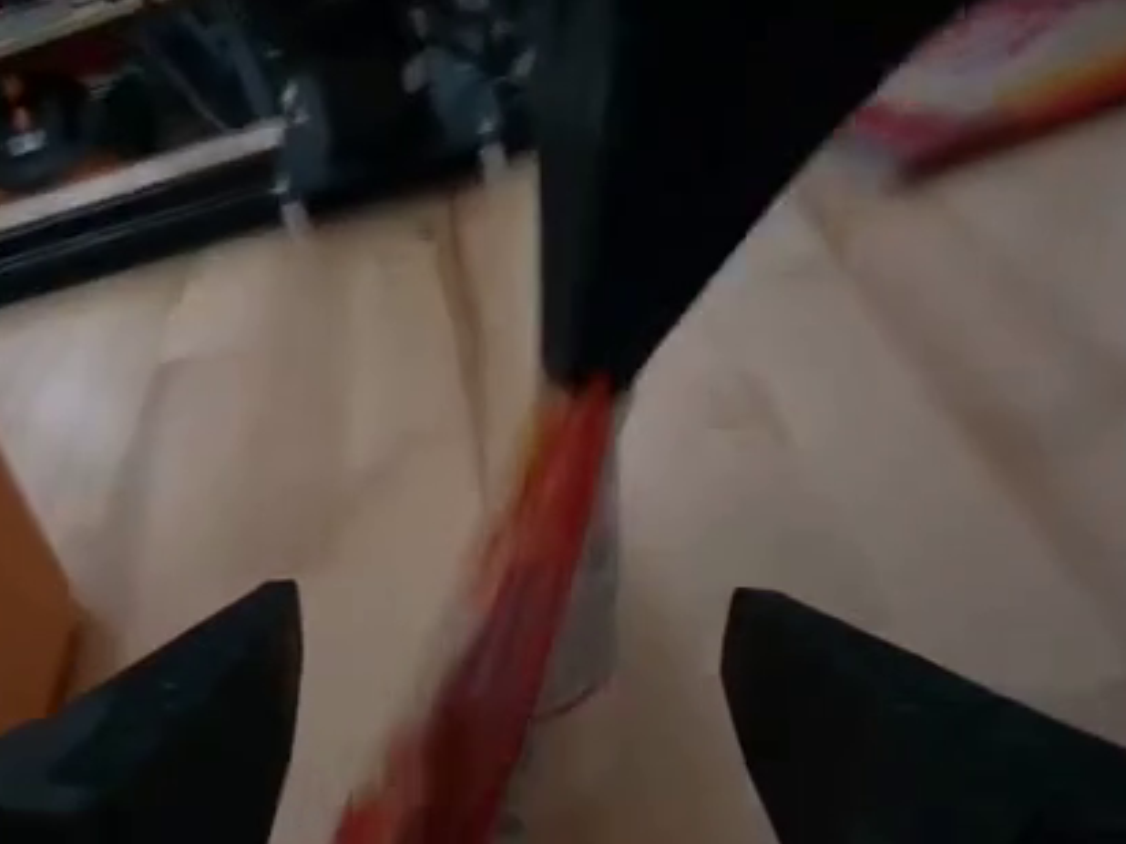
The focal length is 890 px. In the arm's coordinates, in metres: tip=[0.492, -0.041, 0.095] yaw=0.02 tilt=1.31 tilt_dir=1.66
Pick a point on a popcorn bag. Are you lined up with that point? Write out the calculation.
Popcorn bag: pixel (430, 826)
Where the gripper would land if it went straight down: (528, 629)
Offset right in the picture ≈ -0.015 m
Offset up in the picture ≈ -0.018 m
Picture right, in the arm's axes = (cos(yaw), sin(yaw)) = (cos(0.02), sin(0.02)) = (1.000, 0.020)
Picture up, in the arm's axes = (-sin(yaw), cos(yaw)) = (-0.020, 1.000)
Move = offset right × picture right + offset up × picture up = -0.015 × (1.000, 0.020) + (-0.018) × (-0.020, 1.000) = (-0.015, -0.018) m
Goal = tip + move = (0.492, -0.041) + (-0.015, -0.018) = (0.477, -0.059) m
Distance to move = √((-0.015)² + (-0.018)²) = 0.023 m
Lined up (within 0.02 m)? 0.023 ≥ 0.02, so no
